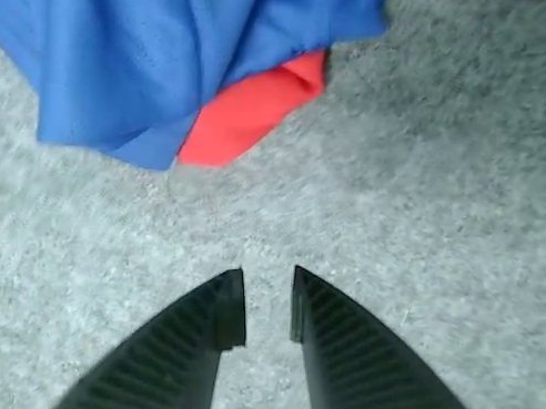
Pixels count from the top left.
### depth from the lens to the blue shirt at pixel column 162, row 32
Around 143 millimeters.

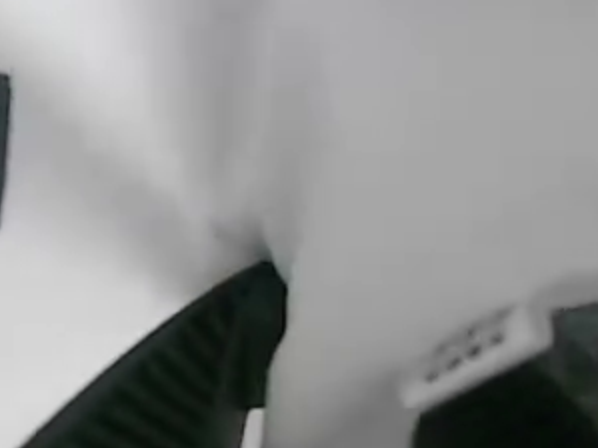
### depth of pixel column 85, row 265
Around 161 millimeters.

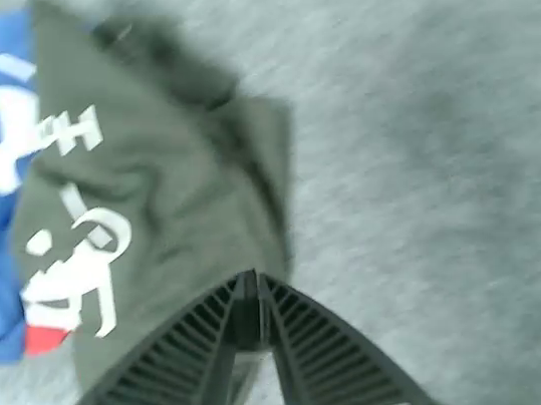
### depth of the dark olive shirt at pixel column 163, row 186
Around 242 millimeters.

